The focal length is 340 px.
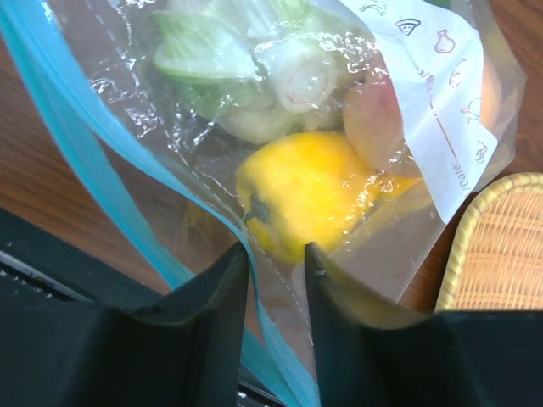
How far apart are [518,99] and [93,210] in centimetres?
33.6

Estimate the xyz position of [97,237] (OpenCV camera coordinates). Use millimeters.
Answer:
(-128, 21, 235)

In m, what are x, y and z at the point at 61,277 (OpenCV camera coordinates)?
(-0.154, 0.049, 0.234)

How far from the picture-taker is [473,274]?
0.258 meters

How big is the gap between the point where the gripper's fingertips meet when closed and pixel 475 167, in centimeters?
8.9

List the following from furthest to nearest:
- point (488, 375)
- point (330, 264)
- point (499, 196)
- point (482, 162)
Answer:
1. point (499, 196)
2. point (482, 162)
3. point (330, 264)
4. point (488, 375)

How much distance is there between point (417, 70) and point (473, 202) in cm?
16.0

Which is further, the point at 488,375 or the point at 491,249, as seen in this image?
the point at 491,249

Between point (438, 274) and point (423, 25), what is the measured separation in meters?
0.204

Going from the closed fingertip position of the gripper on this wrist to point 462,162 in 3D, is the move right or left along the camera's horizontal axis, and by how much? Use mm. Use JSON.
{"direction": "right", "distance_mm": 75}

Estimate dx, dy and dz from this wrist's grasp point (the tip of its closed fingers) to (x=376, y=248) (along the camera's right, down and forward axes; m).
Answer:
(0.071, 0.010, 0.087)

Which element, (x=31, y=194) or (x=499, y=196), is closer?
(x=31, y=194)

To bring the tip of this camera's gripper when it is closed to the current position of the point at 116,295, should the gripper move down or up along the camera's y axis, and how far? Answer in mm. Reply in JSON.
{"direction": "down", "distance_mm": 45}

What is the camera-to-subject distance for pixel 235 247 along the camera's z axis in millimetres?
135

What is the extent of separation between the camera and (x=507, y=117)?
0.263 m

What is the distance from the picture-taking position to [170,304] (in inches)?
3.11

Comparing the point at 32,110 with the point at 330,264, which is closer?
the point at 330,264

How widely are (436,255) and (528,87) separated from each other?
0.505 feet

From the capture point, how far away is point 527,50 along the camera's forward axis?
0.858 ft

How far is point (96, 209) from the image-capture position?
232mm

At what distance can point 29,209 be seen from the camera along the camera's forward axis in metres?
0.227

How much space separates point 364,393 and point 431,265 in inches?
9.42

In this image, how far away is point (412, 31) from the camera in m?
0.128

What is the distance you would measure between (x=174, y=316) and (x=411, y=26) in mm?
133

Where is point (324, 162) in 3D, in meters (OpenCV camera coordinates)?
(0.025, -0.025, 0.183)

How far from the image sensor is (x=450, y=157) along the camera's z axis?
13.0 cm

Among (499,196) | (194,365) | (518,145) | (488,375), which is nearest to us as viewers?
(488,375)
